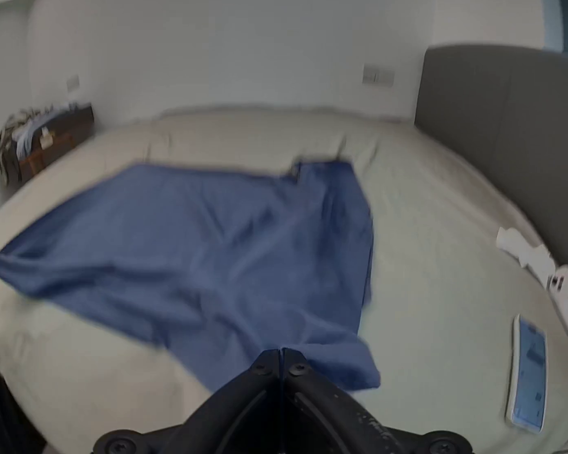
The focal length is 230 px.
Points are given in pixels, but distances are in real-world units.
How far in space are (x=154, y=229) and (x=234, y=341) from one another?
0.228 m

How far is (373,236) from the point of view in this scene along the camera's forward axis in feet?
1.081

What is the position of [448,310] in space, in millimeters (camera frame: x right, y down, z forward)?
(202, 97, 224)

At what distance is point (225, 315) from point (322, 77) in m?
1.342

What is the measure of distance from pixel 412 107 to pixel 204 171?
1.283m

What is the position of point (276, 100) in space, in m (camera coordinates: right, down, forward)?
(-0.045, -0.752, 1.254)

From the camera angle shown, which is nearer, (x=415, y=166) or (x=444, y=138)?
(x=415, y=166)

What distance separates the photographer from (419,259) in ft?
0.959

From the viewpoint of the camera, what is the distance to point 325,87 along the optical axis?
1172 mm

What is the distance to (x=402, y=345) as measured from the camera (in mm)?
196

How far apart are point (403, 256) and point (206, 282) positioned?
0.264 metres

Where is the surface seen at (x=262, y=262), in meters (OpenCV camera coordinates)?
(-0.026, 0.042, 0.276)

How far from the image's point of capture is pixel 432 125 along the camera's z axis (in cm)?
92.3

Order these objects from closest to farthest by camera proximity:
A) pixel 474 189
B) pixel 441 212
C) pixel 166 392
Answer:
1. pixel 166 392
2. pixel 441 212
3. pixel 474 189

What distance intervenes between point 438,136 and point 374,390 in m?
1.110

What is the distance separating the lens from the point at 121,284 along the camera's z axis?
25.0cm

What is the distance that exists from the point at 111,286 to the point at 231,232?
0.185m

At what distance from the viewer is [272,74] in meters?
1.154

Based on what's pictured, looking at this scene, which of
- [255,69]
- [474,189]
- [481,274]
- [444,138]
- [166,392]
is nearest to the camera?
[166,392]

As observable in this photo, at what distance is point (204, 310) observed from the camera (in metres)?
0.222

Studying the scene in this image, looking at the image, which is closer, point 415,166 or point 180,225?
point 180,225

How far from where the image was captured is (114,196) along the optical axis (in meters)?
0.428

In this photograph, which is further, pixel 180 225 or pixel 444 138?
pixel 444 138
